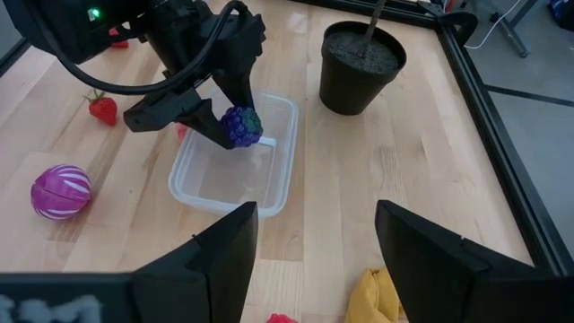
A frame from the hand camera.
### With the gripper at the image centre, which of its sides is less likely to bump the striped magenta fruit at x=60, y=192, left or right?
Right.

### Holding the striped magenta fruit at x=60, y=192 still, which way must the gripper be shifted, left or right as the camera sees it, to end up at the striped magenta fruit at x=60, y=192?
Left.

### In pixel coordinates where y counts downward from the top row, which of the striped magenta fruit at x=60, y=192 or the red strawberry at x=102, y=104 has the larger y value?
The striped magenta fruit.

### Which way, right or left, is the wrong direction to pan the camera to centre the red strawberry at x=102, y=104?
Right.

